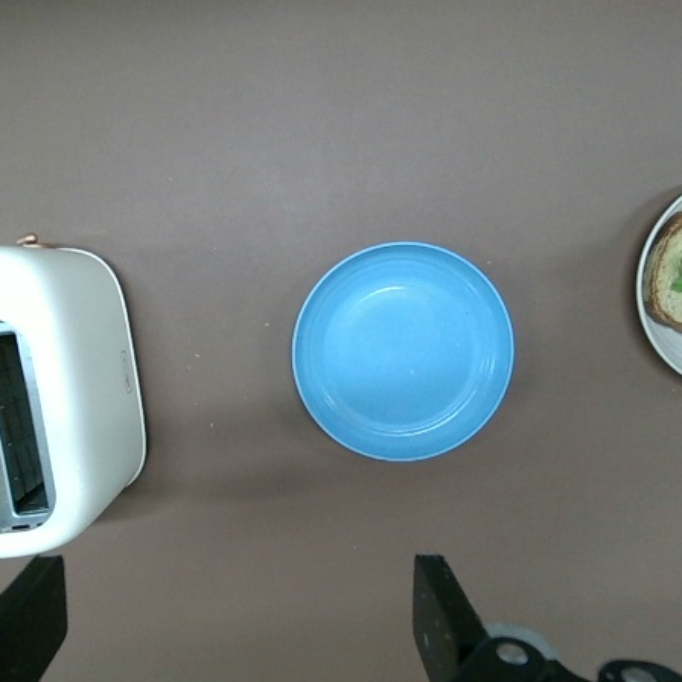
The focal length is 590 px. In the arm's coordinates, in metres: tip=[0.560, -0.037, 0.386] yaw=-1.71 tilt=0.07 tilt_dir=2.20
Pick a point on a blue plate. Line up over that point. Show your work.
Blue plate: pixel (404, 337)
Going straight down, the gripper lands at: (289, 352)
Gap right in the picture ≈ 0.106 m
Gap up in the picture ≈ 0.015 m
Picture right, in the arm's axes = (cos(yaw), sin(yaw)) = (cos(-1.71), sin(-1.71)) = (-0.139, -0.990)
Picture up, in the arm's axes = (-sin(yaw), cos(yaw)) = (0.990, -0.139)
Move = gap right × picture right + gap up × picture up = 0.106 × (-0.139, -0.990) + 0.015 × (0.990, -0.139) = (0.000, -0.107) m
Target = tip + move = (0.560, -0.037) + (0.000, -0.107) = (0.560, -0.144) m
Distance to move = √(0.000² + (-0.107)²) = 0.107 m
Lined up before the move (within 0.02 m)? 0.107 ≥ 0.02, so no
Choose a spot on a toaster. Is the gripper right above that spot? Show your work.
Toaster: pixel (32, 315)
Going straight down, the gripper lands at: (289, 352)
Gap right in the picture ≈ -0.169 m
Gap up in the picture ≈ 0.051 m
Picture right, in the arm's axes = (cos(yaw), sin(yaw)) = (cos(-1.71), sin(-1.71)) = (-0.139, -0.990)
Picture up, in the arm's axes = (-sin(yaw), cos(yaw)) = (0.990, -0.139)
Move = gap right × picture right + gap up × picture up = -0.169 × (-0.139, -0.990) + 0.051 × (0.990, -0.139) = (0.074, 0.160) m
Target = tip + move = (0.560, -0.037) + (0.074, 0.160) = (0.634, 0.123) m
Distance to move = √(0.074² + 0.160²) = 0.176 m
Lined up (within 0.02 m)? 0.176 ≥ 0.02, so no
